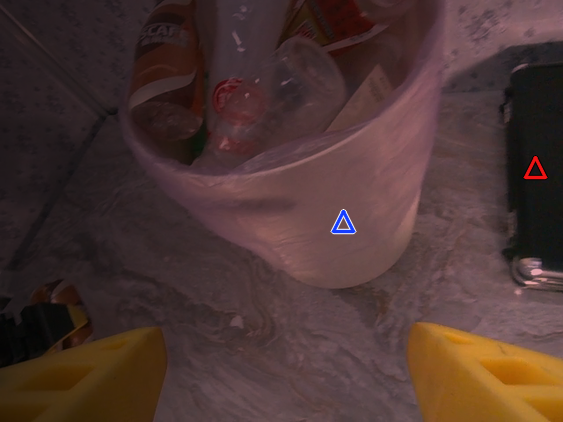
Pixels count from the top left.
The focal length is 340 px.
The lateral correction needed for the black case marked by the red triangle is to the right.
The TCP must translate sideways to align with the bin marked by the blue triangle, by 4 cm to the right.
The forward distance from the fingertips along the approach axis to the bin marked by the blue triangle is 16 cm.
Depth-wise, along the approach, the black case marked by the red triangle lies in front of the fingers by 30 cm.
